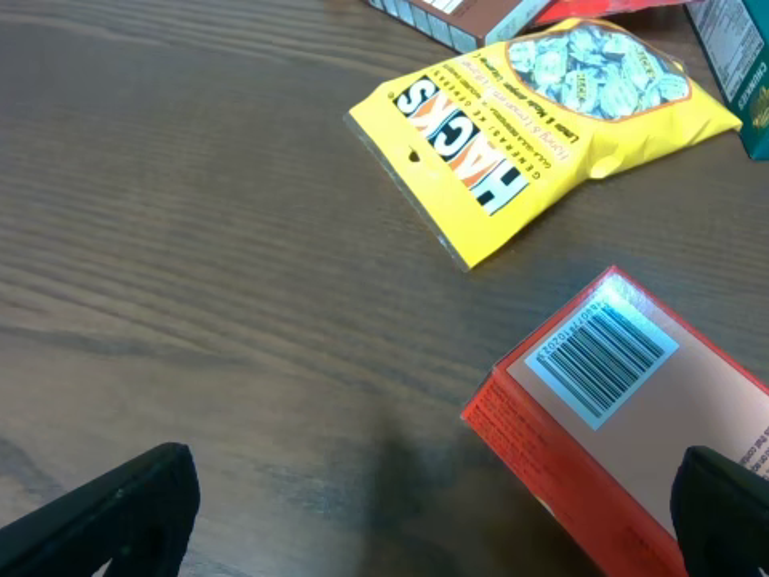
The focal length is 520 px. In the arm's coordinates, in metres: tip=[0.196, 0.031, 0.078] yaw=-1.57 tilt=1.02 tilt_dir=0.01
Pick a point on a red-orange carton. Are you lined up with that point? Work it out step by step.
Red-orange carton: at (616, 390)
Spot straight below the gripper: (430, 536)
Gap right in the picture ≈ 0.056 m
Gap up in the picture ≈ 0.035 m
Picture right, in the arm's axes = (cos(yaw), sin(yaw)) = (cos(-1.57), sin(-1.57)) = (0.001, -1.000)
Picture up, in the arm's axes = (-sin(yaw), cos(yaw)) = (1.000, 0.001)
Move = gap right × picture right + gap up × picture up = 0.056 × (0.001, -1.000) + 0.035 × (1.000, 0.001) = (0.035, -0.056) m
Target = tip + move = (0.196, 0.031) + (0.035, -0.056) = (0.231, -0.025) m
Distance to move = √(0.035² + (-0.056)²) = 0.066 m
Lined up (within 0.02 m)? 0.066 ≥ 0.02, so no
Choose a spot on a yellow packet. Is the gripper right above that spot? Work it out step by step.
Yellow packet: at (559, 106)
Spot straight below the gripper: (430, 536)
Gap right in the picture ≈ 0.060 m
Gap up in the picture ≈ 0.179 m
Picture right, in the arm's axes = (cos(yaw), sin(yaw)) = (cos(-1.57), sin(-1.57)) = (0.001, -1.000)
Picture up, in the arm's axes = (-sin(yaw), cos(yaw)) = (1.000, 0.001)
Move = gap right × picture right + gap up × picture up = 0.060 × (0.001, -1.000) + 0.179 × (1.000, 0.001) = (0.179, -0.060) m
Target = tip + move = (0.196, 0.031) + (0.179, -0.060) = (0.375, -0.029) m
Distance to move = √(0.179² + (-0.060)²) = 0.189 m
Lined up (within 0.02 m)? 0.189 ≥ 0.02, so no
